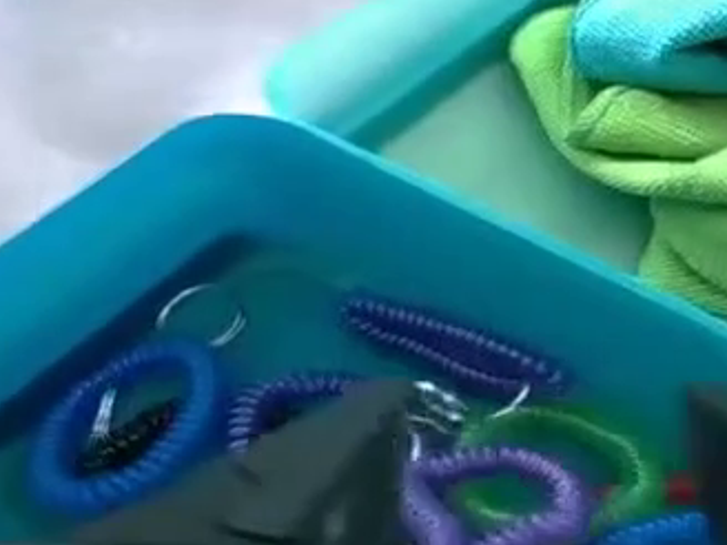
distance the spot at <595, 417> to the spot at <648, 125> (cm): 10.0
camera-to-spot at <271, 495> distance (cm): 6.7
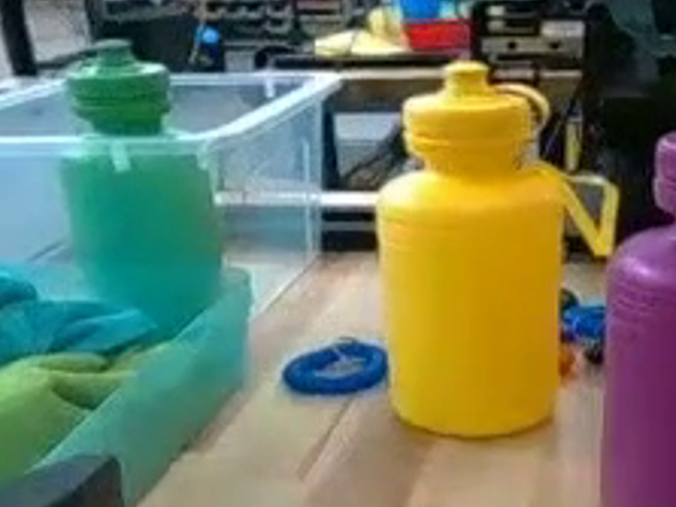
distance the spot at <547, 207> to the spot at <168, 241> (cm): 23.6
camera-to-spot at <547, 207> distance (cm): 46.4
